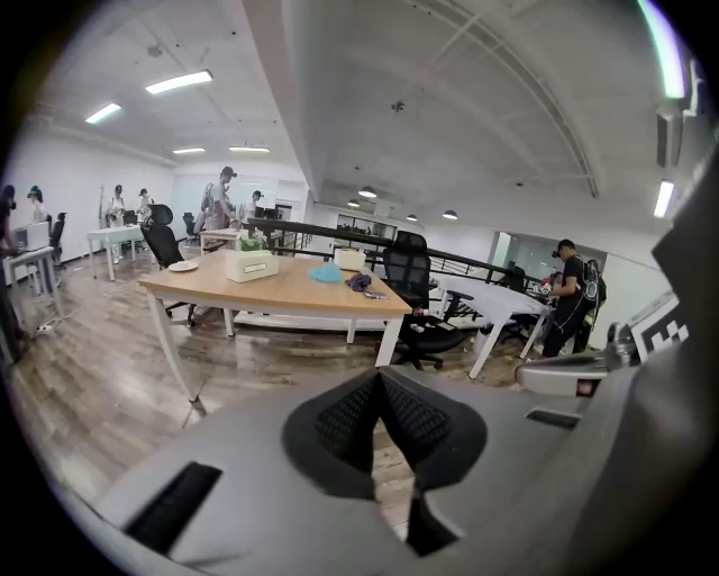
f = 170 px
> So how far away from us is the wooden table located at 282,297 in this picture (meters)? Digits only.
0.57
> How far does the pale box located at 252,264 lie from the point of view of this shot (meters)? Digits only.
0.63
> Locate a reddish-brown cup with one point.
No reddish-brown cup in this image
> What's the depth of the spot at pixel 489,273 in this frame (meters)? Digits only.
2.21
